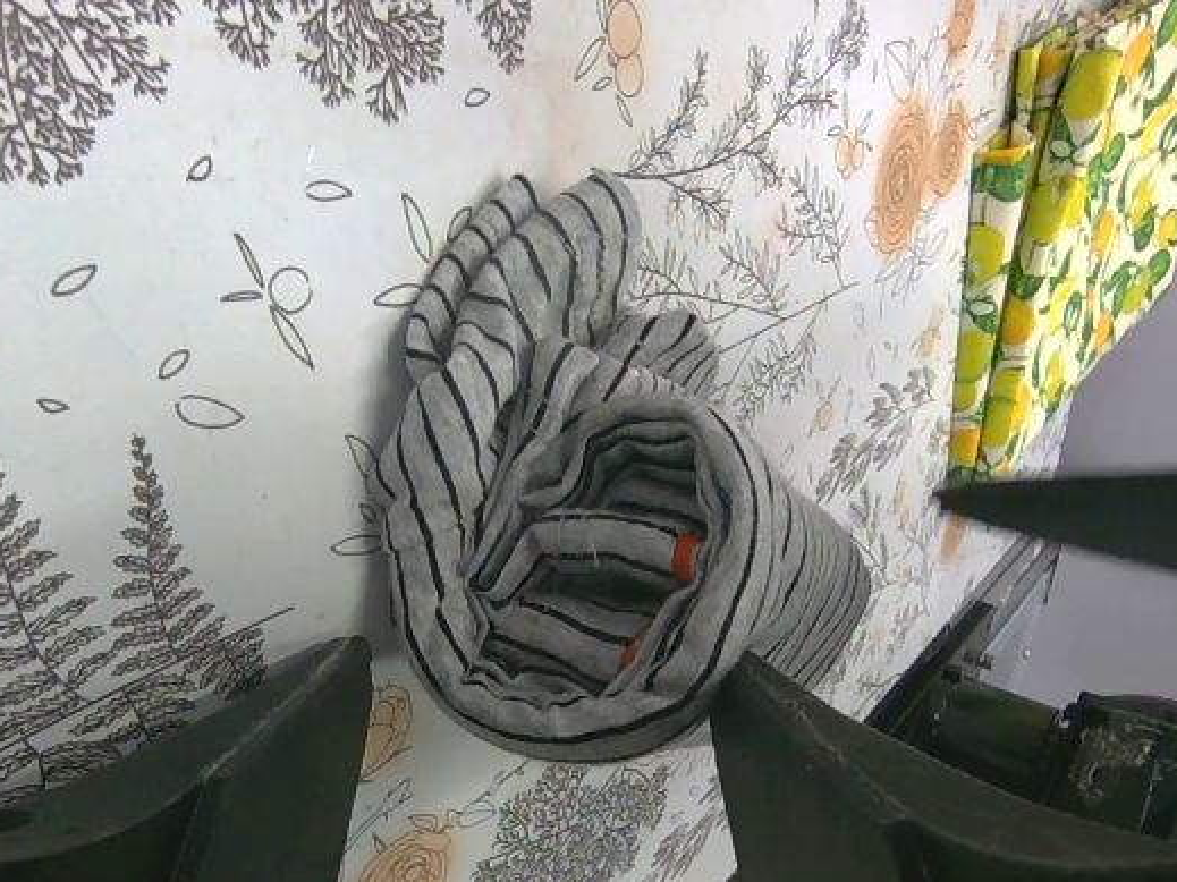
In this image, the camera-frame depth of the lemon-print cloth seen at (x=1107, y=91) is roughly 31.6 cm.
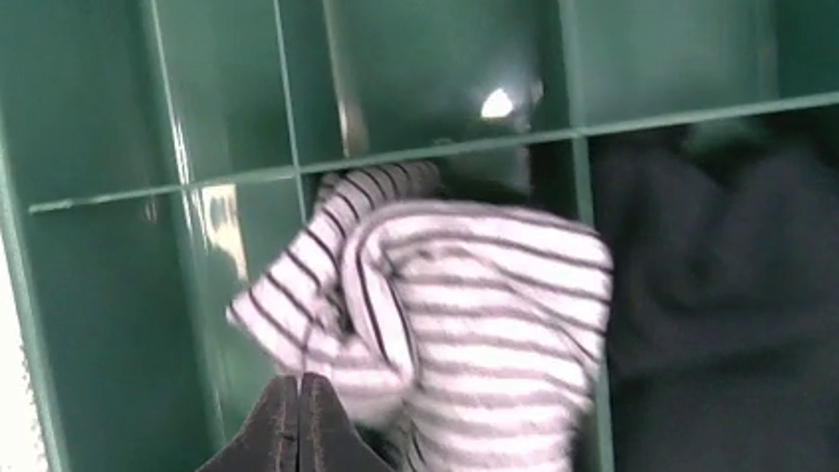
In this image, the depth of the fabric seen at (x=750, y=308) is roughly 15.7 cm.
